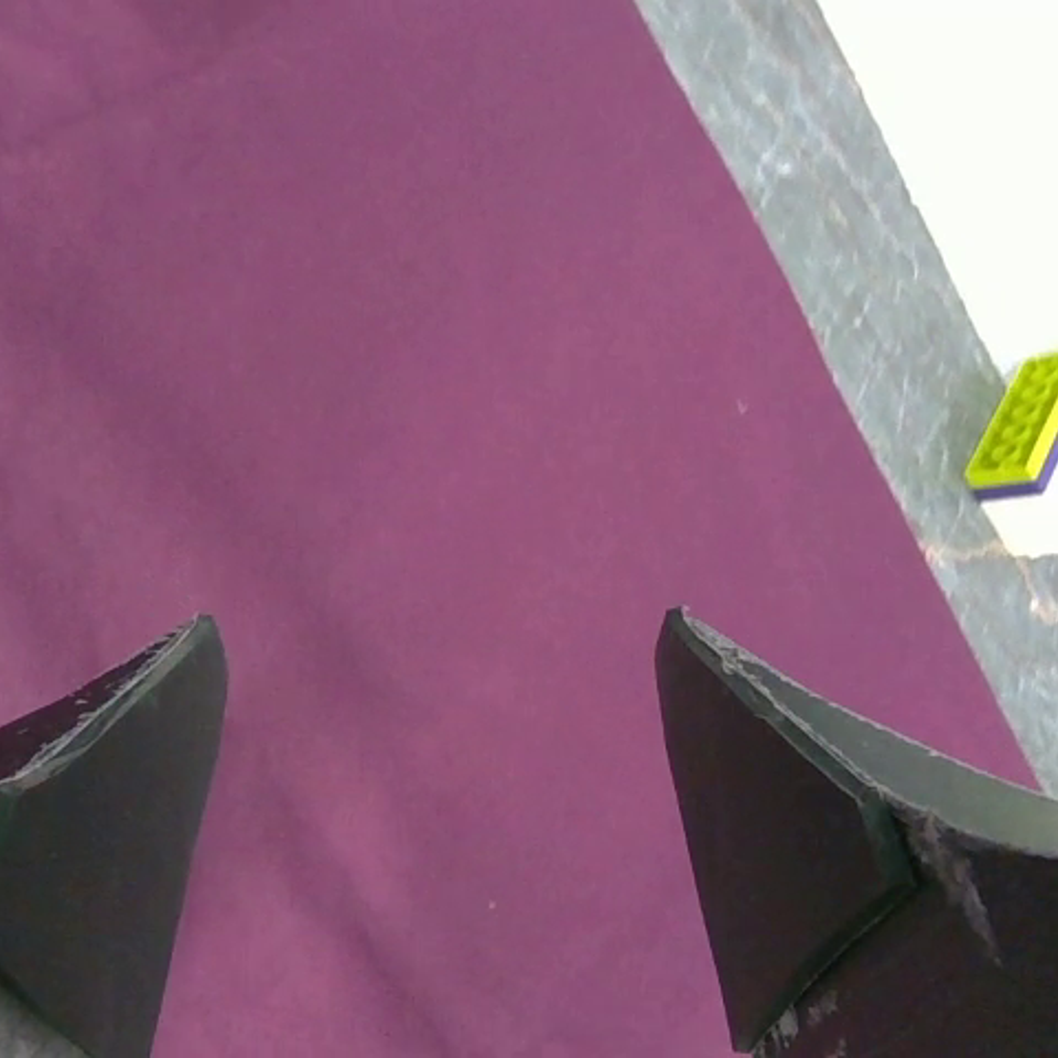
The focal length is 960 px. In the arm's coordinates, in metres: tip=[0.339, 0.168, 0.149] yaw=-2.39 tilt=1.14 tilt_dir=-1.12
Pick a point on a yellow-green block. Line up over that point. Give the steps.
Yellow-green block: at (1028, 417)
Going straight down, the gripper lands at: (183, 658)
Gap right in the picture ≈ 0.417 m
Gap up in the picture ≈ 0.126 m
Picture right, in the arm's axes = (cos(yaw), sin(yaw)) = (cos(-2.39), sin(-2.39)) = (-0.731, -0.683)
Picture up, in the arm's axes = (-sin(yaw), cos(yaw)) = (0.683, -0.731)
Move = gap right * picture right + gap up * picture up = 0.417 * (-0.731, -0.683) + 0.126 * (0.683, -0.731) = (-0.219, -0.377) m
Goal = tip + move = (0.339, 0.168) + (-0.219, -0.377) = (0.120, -0.209) m
Length of the move = sqrt((-0.219)^2 + (-0.377)^2) = 0.436 m
Lined up already (within 0.02 m)? 0.436 >= 0.02, so no
